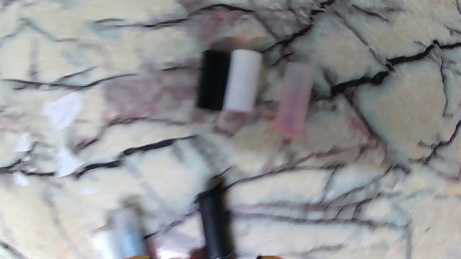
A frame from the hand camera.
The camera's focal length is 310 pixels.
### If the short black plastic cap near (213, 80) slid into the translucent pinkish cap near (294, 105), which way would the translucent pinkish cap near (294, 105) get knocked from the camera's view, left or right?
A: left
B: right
B: right

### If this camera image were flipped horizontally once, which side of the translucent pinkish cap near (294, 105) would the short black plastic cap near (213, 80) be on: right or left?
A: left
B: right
B: right

